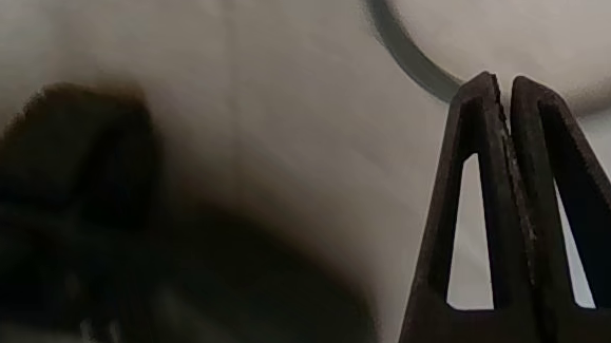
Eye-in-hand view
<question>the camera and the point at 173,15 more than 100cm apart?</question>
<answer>no</answer>
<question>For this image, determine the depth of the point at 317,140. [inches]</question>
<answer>22.0in from the camera.</answer>
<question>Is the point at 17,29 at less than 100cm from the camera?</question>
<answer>yes</answer>
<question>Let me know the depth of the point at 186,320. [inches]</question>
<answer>Maybe 16.2in.</answer>
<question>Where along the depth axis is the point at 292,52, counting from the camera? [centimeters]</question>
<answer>It's 51.6cm away.</answer>
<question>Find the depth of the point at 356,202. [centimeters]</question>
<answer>Close to 58.7cm.</answer>
